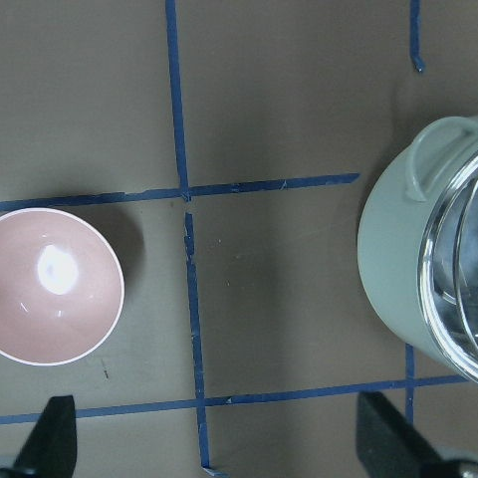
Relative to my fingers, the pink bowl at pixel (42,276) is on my left.
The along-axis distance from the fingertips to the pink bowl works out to 0.318 meters.
